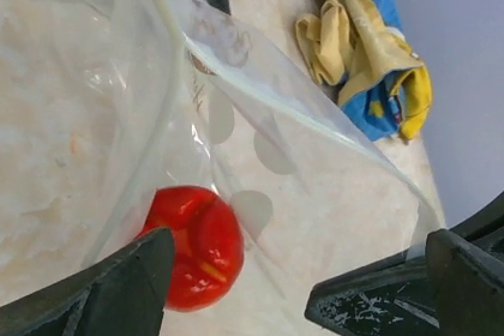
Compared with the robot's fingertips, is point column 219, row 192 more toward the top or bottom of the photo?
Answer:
Top
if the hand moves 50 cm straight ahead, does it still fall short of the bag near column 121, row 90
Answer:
No
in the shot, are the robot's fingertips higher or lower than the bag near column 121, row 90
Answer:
Lower
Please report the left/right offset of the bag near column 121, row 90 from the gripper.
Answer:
Left: 5.6 in
